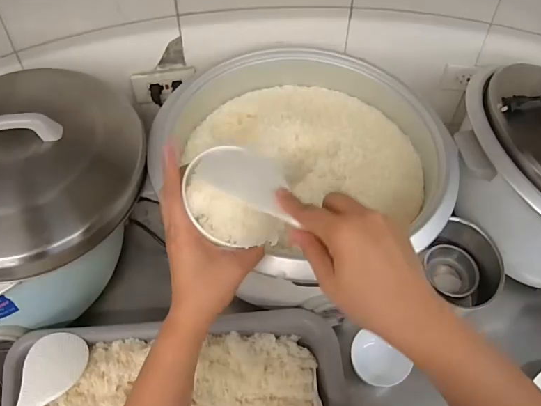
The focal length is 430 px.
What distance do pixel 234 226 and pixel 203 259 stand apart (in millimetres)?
42

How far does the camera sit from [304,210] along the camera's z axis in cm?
34.9

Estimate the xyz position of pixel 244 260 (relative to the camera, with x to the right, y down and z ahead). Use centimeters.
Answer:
(-2.5, 5.5, 40.9)

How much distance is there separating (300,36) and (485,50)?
416 millimetres

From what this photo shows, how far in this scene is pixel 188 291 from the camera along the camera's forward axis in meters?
0.39

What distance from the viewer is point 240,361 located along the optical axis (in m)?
0.56

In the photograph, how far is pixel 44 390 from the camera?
48.6cm

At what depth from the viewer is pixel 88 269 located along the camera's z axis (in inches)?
26.48

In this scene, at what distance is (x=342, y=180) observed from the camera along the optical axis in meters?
0.65

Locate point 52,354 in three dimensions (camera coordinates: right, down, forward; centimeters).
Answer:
(-30.6, 20.0, 51.5)

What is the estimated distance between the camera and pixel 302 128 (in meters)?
0.70

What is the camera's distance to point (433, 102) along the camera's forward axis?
916 millimetres

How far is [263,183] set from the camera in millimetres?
409

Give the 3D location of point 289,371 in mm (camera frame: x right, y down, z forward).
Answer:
(27, 233, 565)
